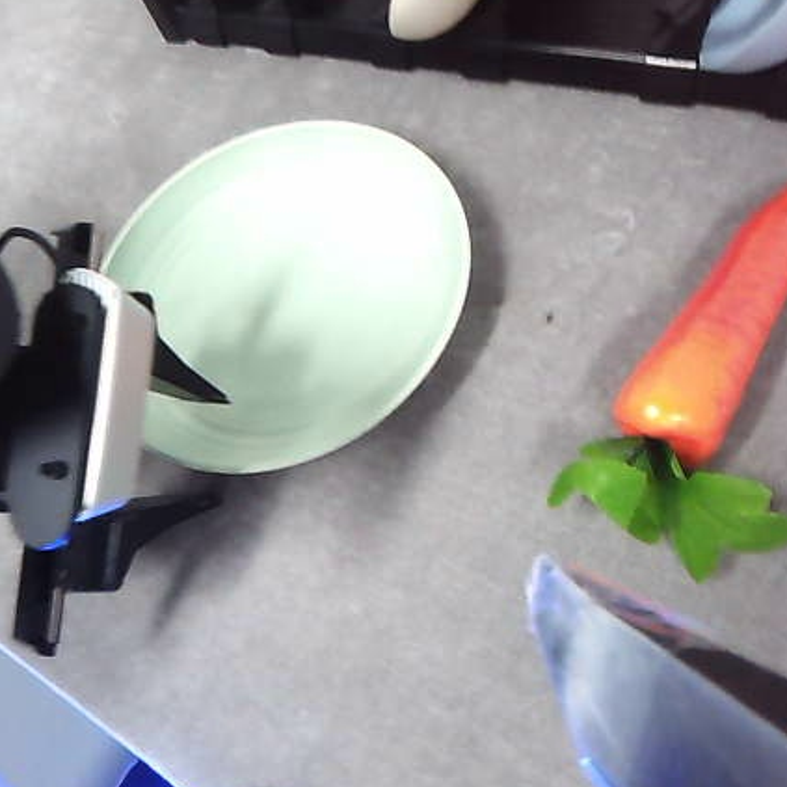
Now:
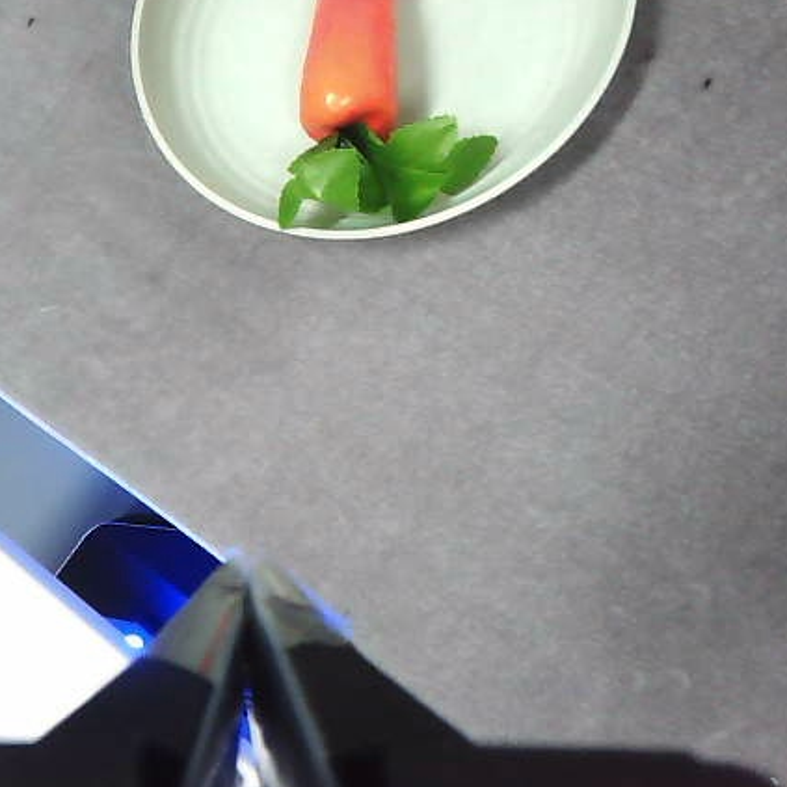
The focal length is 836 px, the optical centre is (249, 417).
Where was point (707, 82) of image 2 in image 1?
[549, 317]
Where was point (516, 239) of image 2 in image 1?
[403, 459]
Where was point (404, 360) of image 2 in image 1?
[316, 572]
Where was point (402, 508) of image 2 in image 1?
[320, 713]
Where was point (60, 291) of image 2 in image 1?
hidden
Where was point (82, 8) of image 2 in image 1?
hidden
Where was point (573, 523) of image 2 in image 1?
[471, 719]
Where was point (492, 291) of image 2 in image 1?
[386, 506]
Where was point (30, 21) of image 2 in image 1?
hidden
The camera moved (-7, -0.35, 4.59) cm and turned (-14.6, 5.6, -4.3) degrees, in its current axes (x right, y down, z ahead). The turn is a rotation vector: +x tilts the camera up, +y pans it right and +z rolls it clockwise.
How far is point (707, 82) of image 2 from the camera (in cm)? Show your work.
Same point in image 1: (549, 317)
Lens distortion: small
Without the rotation = (549, 317) rotated by (14.6, -5.6, 4.3) degrees = (490, 117)
Disparity in x = 490 - 707 = -217 px
Pixels from centre = 490 - 249 = 241 px
Depth = (focal length * move right - pixels from centre * move ahead) / disparity = (836 * (-7) - 241 * 4.59) / (-217) = (-5852 - 1106.19) / (-217) = -6958.19 / (-217) = 32.1 cm
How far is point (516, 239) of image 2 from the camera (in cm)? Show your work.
Same point in image 1: (403, 459)
Lens distortion: small
Without the rotation = (403, 459) rotated by (14.6, -5.6, 4.3) degrees = (326, 253)
Disparity in x = 326 - 516 = -190 px
Pixels from centre = 326 - 249 = 77 px
Depth = (focal length * move right - pixels from centre * move ahead) / disparity = (836 * (-7) - 77 * 4.59) / (-190) = (-5852 - 353.43) / (-190) = -6205.43 / (-190) = 32.7 cm
